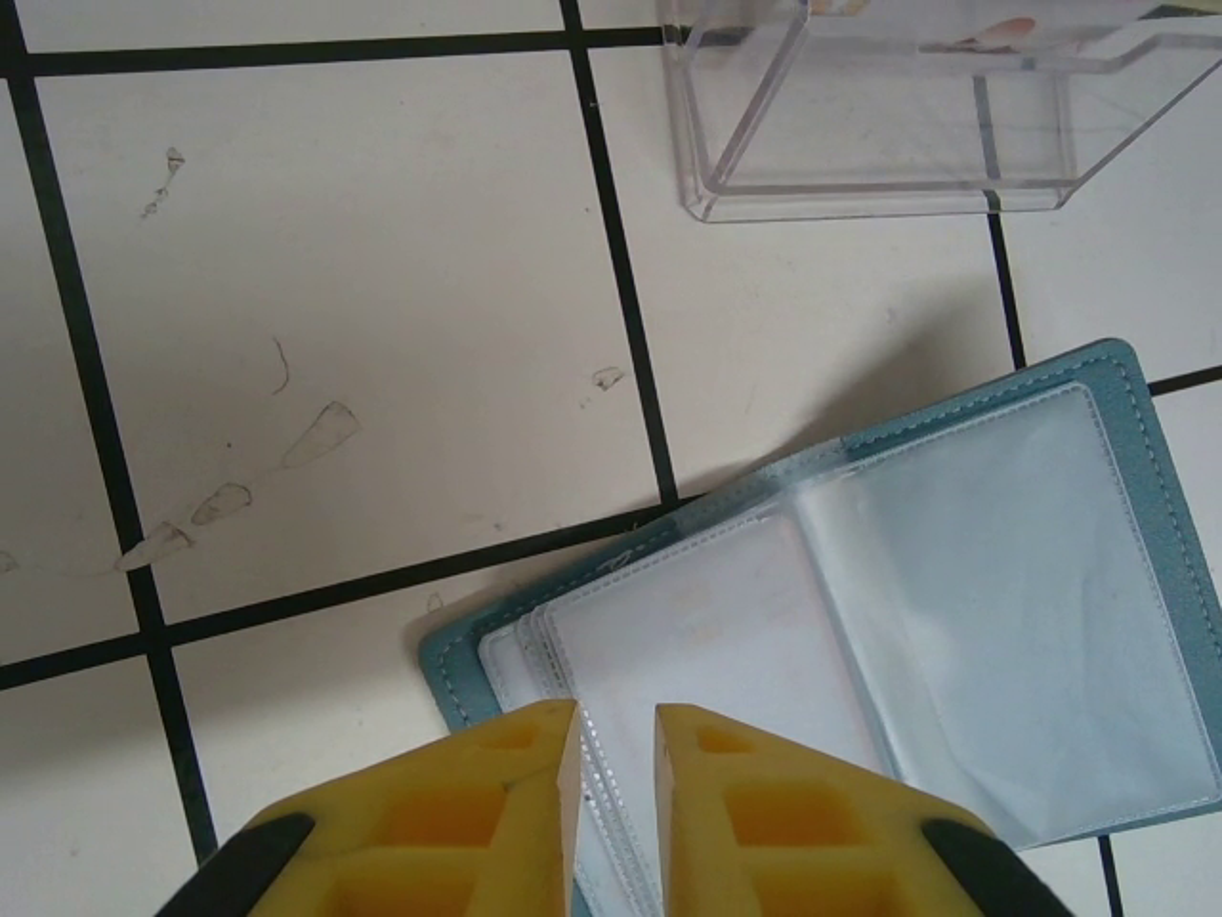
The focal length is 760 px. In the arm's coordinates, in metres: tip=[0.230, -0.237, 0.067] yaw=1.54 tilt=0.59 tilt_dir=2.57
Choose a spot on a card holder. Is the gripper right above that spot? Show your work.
Card holder: at (457, 669)
Spot straight below the gripper: (527, 654)
Gap right in the picture ≈ -0.012 m
Gap up in the picture ≈ -0.003 m
Picture right, in the arm's axes = (cos(yaw), sin(yaw)) = (cos(1.54), sin(1.54)) = (0.031, 1.000)
Picture up, in the arm's axes = (-sin(yaw), cos(yaw)) = (-1.000, 0.031)
Move = gap right × picture right + gap up × picture up = -0.012 × (0.031, 1.000) + (-0.003) × (-1.000, 0.031) = (0.003, -0.012) m
Goal = tip + move = (0.230, -0.237) + (0.003, -0.012) = (0.233, -0.249) m
Length of the move = √(0.003² + (-0.012)²) = 0.012 m
Lined up (within 0.02 m)? 0.012 < 0.02, so yes
